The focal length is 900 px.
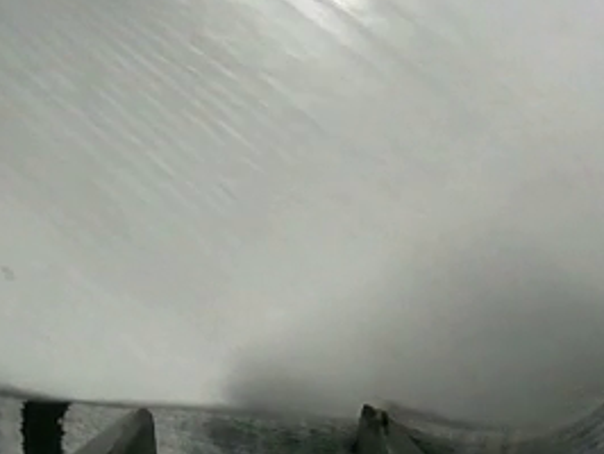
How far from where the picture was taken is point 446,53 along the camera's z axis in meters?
0.122

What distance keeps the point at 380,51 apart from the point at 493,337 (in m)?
0.045

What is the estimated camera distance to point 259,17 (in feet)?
0.430

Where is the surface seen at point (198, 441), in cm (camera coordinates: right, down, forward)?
(-1.9, 4.0, 16.3)

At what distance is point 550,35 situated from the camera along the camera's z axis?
0.115 meters

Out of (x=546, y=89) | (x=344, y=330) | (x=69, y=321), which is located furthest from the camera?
(x=69, y=321)

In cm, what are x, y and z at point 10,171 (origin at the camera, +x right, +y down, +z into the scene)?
(-5.3, -1.0, 16.2)

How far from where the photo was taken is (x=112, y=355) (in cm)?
16.8

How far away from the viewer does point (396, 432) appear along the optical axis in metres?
0.133

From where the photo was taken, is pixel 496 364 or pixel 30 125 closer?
pixel 496 364

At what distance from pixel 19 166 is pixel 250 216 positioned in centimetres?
4.7

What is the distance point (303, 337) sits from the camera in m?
0.148

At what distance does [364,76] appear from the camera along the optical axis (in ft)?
0.418

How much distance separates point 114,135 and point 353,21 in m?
0.046

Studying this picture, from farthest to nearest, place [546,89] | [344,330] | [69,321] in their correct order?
[69,321], [344,330], [546,89]

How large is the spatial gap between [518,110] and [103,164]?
0.070 m

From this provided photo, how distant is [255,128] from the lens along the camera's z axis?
138 millimetres

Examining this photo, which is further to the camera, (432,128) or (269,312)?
(269,312)

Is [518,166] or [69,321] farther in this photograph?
[69,321]

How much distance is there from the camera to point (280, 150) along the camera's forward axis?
0.137 meters

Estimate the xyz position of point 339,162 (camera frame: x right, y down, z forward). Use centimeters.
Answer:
(0.5, -0.9, 13.4)

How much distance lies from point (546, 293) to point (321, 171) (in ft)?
0.123
